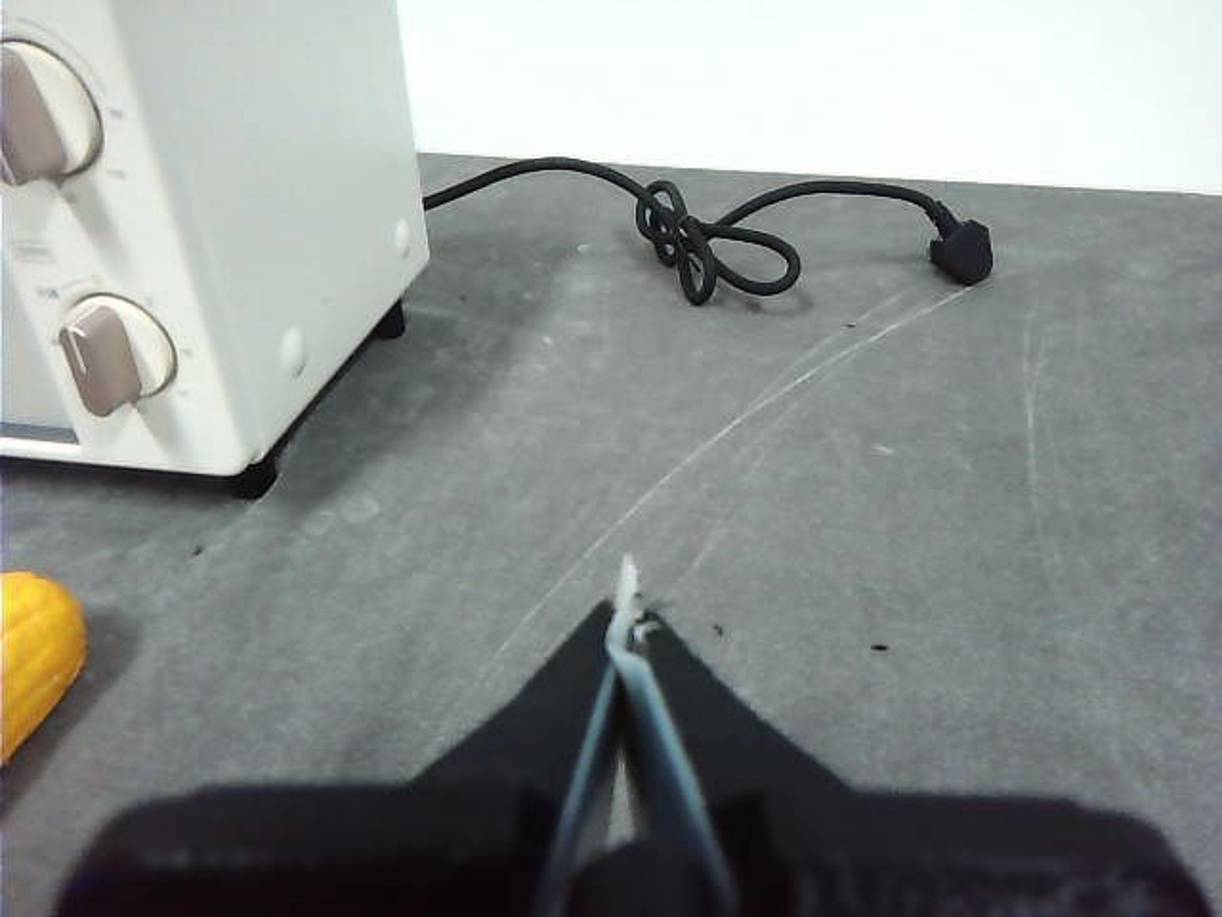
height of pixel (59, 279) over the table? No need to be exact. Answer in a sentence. Measured up from the table, pixel (59, 279) is at 10cm.
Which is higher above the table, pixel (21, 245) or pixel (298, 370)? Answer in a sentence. The one that's higher is pixel (21, 245).
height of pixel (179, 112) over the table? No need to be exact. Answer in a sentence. Relative to the table, the height of pixel (179, 112) is 15cm.
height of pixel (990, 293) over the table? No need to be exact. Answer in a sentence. Relative to the table, the height of pixel (990, 293) is 0cm.
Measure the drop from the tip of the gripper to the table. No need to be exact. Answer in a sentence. The fingertips are 11cm off the table.
